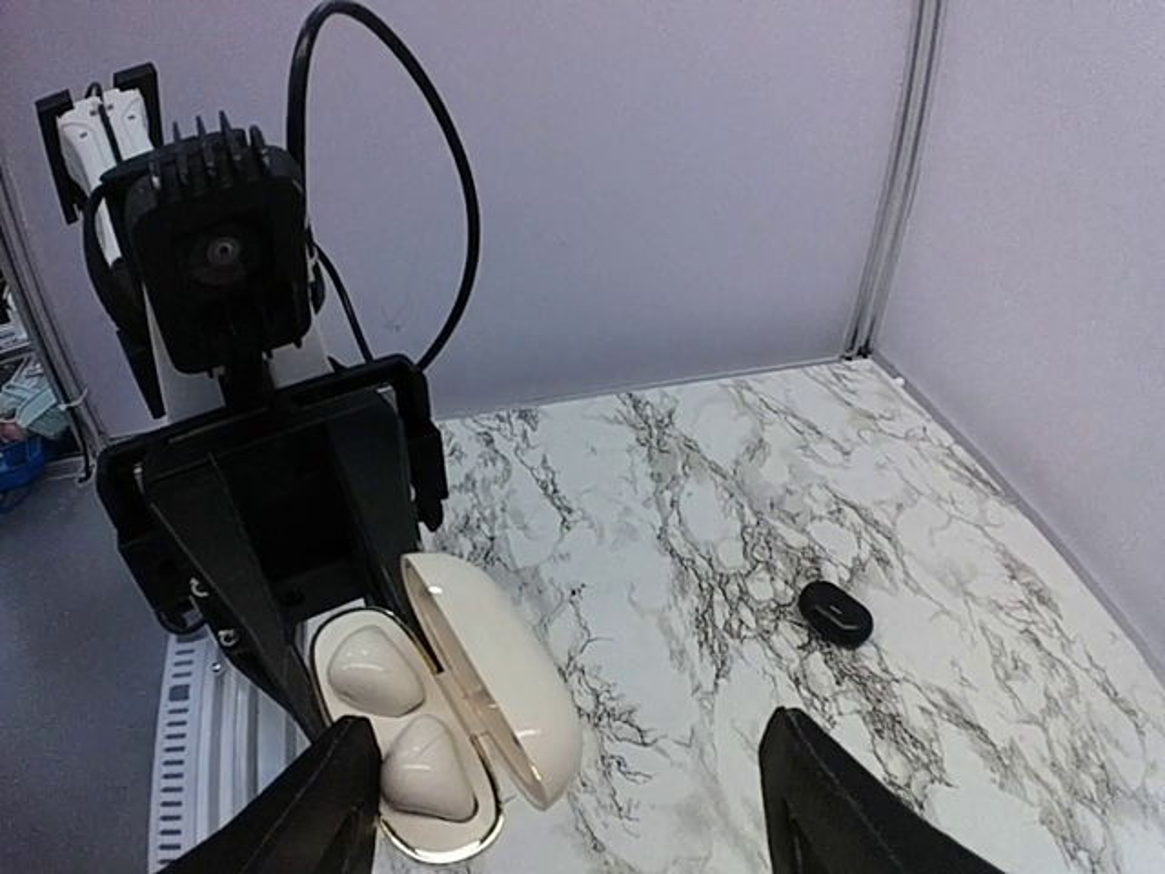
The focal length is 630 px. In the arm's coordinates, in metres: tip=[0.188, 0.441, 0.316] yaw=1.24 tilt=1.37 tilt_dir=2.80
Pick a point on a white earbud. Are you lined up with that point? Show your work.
White earbud: at (423, 774)
Spot straight below the gripper: (573, 750)
Offset right in the image ≈ -0.025 m
Offset up in the image ≈ -0.004 m
Image right, in the arm's axes = (cos(yaw), sin(yaw)) = (cos(1.24), sin(1.24)) = (0.325, 0.946)
Image up, in the arm's axes = (-sin(yaw), cos(yaw)) = (-0.946, 0.325)
Move = offset right × image right + offset up × image up = -0.025 × (0.325, 0.946) + (-0.004) × (-0.946, 0.325) = (-0.004, -0.025) m
New position = tip + move = (0.188, 0.441) + (-0.004, -0.025) = (0.184, 0.416) m
Distance to move = √((-0.004)² + (-0.025)²) = 0.025 m
Lined up (within 0.02 m)? 0.025 ≥ 0.02, so no
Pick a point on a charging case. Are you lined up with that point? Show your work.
Charging case: at (496, 687)
Spot straight below the gripper: (573, 750)
Offset right in the image ≈ -0.013 m
Offset up in the image ≈ 0.007 m
Image right, in the arm's axes = (cos(yaw), sin(yaw)) = (cos(1.24), sin(1.24)) = (0.325, 0.946)
Image up, in the arm's axes = (-sin(yaw), cos(yaw)) = (-0.946, 0.325)
Move = offset right × image right + offset up × image up = -0.013 × (0.325, 0.946) + 0.007 × (-0.946, 0.325) = (-0.011, -0.010) m
New position = tip + move = (0.188, 0.441) + (-0.011, -0.010) = (0.177, 0.431) m
Distance to move = √((-0.011)² + (-0.010)²) = 0.015 m
Lined up (within 0.02 m)? 0.015 < 0.02, so yes
